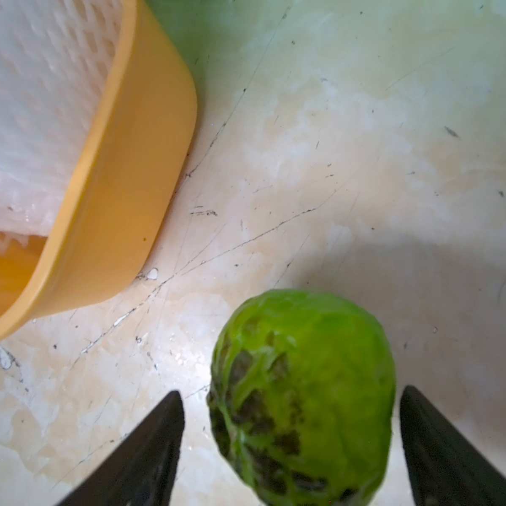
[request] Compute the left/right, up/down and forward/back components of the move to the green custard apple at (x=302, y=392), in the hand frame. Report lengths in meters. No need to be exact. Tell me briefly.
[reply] 0.00 m to the right, 0.02 m up and 0.01 m back in the hand's frame.
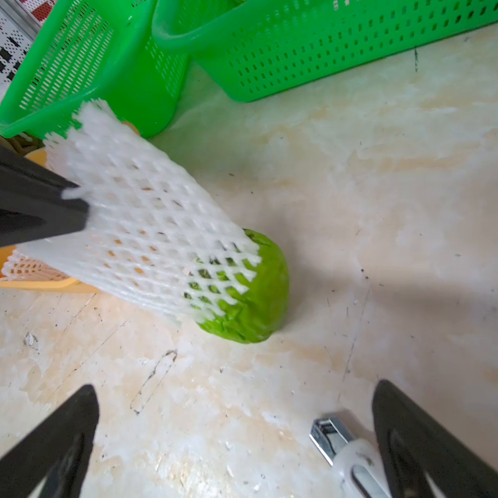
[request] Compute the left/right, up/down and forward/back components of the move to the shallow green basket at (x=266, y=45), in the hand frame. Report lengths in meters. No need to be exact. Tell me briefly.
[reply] 0.03 m to the right, 0.12 m up and 0.22 m forward in the hand's frame.
